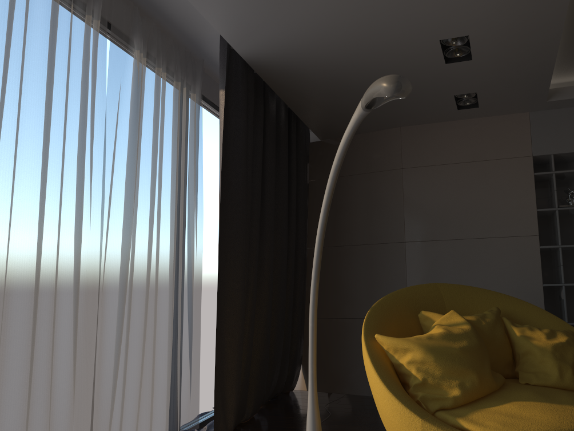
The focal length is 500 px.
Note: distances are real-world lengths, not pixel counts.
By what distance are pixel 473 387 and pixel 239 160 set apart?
2.09 metres

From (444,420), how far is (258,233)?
2.04 metres

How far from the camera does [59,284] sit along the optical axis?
250 centimetres

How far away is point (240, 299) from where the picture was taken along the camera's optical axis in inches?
134

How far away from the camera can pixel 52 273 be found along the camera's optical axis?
2.42 meters

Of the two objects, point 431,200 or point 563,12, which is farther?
point 431,200

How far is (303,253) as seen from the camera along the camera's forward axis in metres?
4.79

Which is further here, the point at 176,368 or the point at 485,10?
the point at 176,368

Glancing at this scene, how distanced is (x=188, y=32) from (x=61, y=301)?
1.92 meters

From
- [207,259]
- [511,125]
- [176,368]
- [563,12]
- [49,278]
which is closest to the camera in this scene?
[49,278]

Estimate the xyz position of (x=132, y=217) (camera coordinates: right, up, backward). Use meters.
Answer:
(-0.85, -0.01, -2.92)

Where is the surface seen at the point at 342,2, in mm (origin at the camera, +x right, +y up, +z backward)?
(302, 1146, -2684)

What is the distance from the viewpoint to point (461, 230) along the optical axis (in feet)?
14.3

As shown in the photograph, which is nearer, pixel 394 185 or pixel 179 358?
pixel 179 358

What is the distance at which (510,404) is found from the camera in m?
2.24

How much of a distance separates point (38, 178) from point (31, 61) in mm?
543

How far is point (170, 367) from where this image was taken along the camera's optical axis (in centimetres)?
325

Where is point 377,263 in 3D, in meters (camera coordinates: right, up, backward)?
(0.85, -0.45, -4.68)

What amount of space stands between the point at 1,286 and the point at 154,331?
1123 mm

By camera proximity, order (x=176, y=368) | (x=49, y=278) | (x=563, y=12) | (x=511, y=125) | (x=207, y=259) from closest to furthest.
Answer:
1. (x=49, y=278)
2. (x=563, y=12)
3. (x=176, y=368)
4. (x=207, y=259)
5. (x=511, y=125)

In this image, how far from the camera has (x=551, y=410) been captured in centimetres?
217

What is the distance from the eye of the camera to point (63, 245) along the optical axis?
2526 millimetres

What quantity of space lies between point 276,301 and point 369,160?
1651 millimetres
